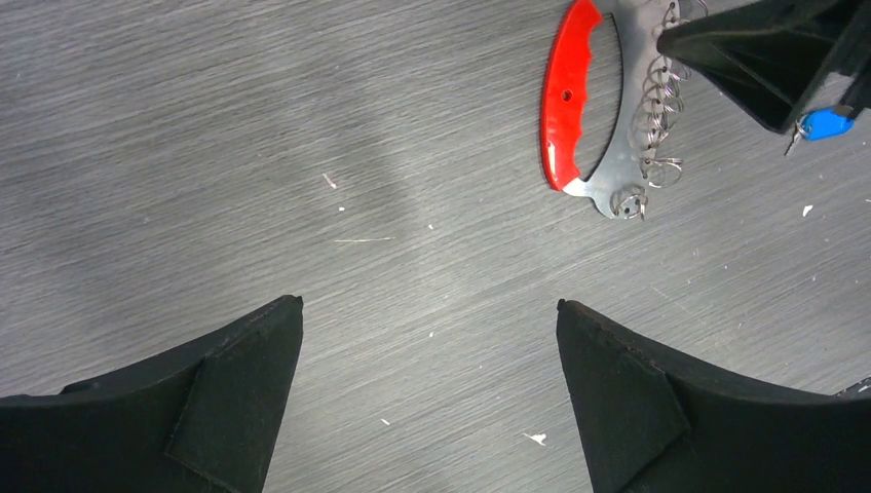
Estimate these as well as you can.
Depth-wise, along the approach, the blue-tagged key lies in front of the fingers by 20 centimeters.
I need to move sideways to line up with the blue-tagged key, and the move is 29 centimeters to the right.
